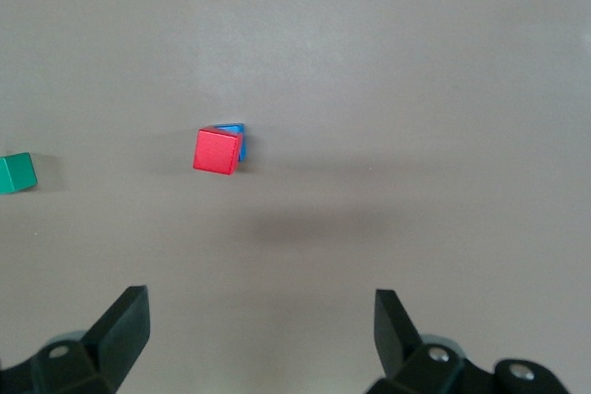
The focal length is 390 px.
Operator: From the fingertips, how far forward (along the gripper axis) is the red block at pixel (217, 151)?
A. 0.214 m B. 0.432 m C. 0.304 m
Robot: C
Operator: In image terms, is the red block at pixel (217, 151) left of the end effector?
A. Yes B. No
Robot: A
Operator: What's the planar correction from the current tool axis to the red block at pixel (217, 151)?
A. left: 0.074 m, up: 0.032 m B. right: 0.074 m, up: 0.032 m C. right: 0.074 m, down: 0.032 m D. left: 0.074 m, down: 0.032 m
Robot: A
